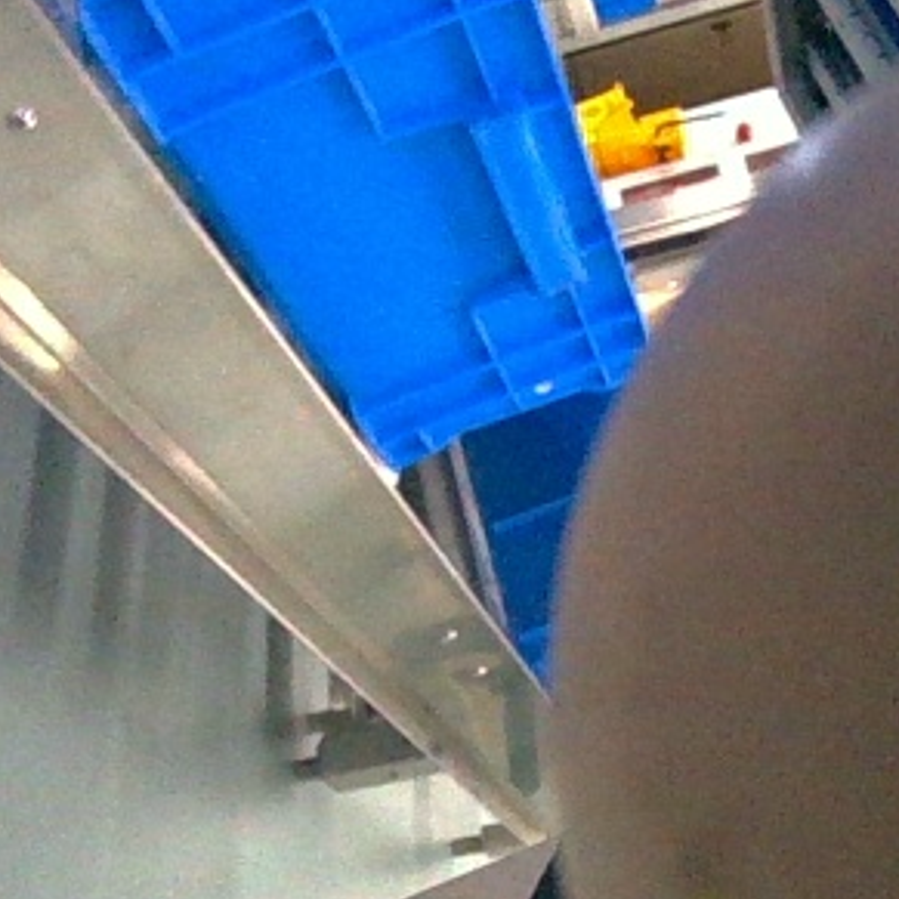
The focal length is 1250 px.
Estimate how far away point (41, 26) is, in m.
0.360
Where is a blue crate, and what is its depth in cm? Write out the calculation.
Pixel: (316, 20)
Endpoints: (182, 168), (549, 39)
Size in the image = √((549 - 182)² + (168 - 39)²) = 389 px
Real size ≈ 15.0 cm
Distance from the camera = focal length · real size / size in the image = 1250 · 15.0 / 389 = 48.2 cm
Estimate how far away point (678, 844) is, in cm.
6.6
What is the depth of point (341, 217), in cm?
51.2
